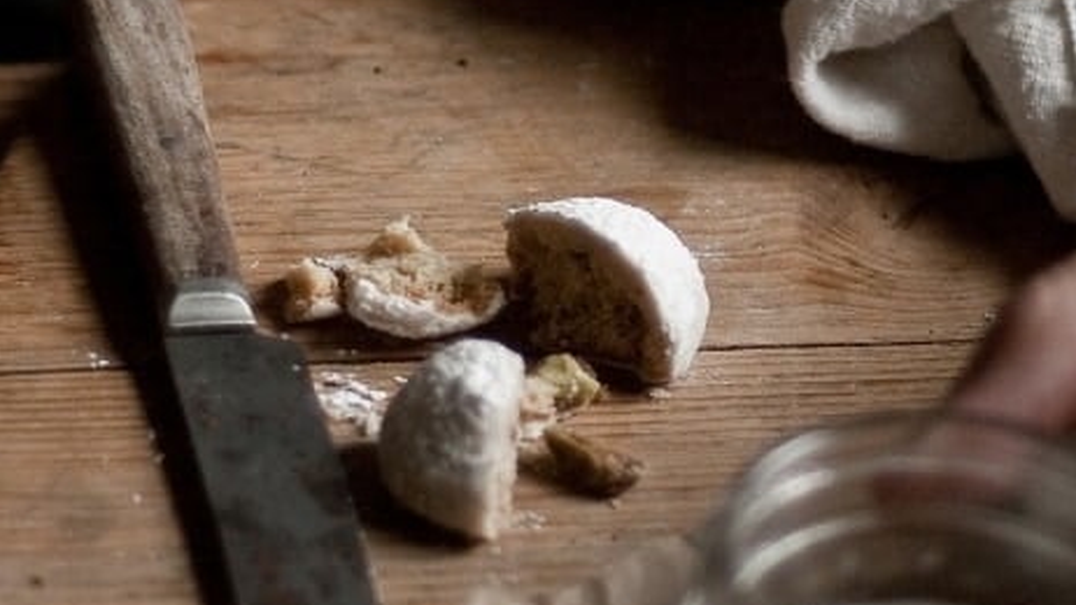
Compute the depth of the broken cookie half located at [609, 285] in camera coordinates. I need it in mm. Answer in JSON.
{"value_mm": 751}
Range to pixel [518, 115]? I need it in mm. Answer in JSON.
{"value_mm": 826}
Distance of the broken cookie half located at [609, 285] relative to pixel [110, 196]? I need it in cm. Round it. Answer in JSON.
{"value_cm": 11}
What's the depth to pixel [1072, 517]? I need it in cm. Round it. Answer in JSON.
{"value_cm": 65}
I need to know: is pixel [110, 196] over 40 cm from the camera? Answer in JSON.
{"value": true}
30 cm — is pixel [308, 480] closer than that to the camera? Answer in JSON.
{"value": false}
